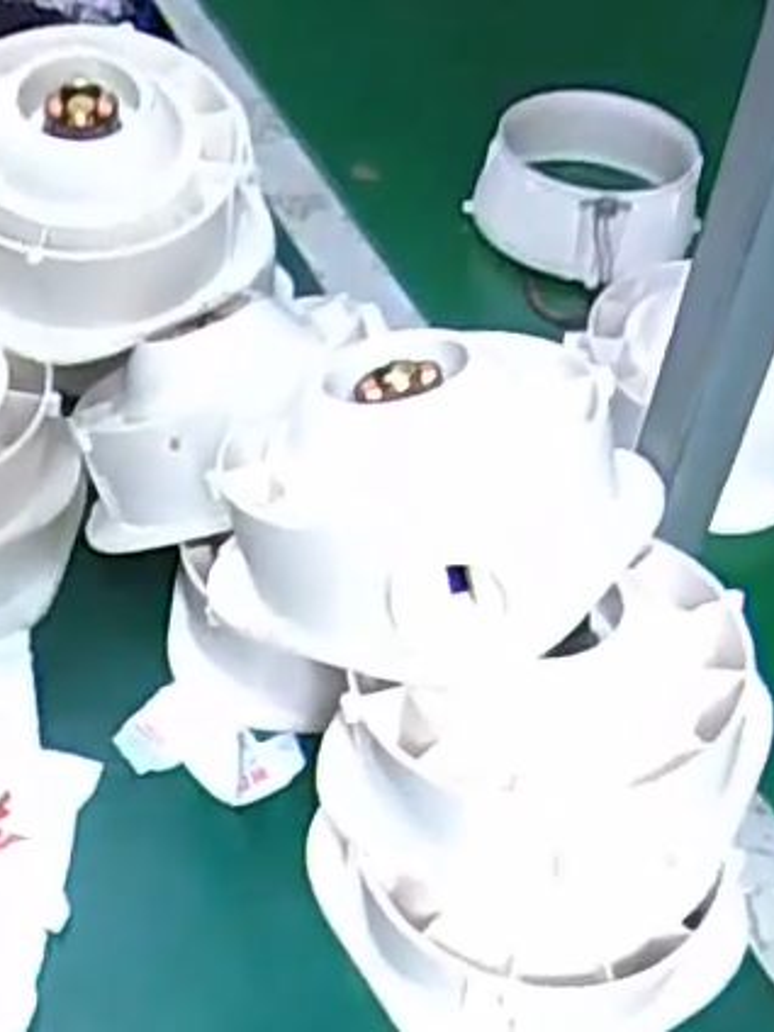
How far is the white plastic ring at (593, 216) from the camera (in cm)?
77.2
